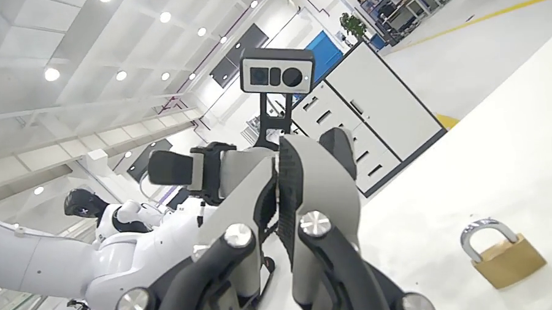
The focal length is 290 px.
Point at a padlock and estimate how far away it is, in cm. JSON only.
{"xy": [505, 256], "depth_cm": 21.8}
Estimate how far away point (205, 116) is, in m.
6.768
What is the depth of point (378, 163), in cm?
221.4
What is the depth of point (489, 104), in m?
0.443
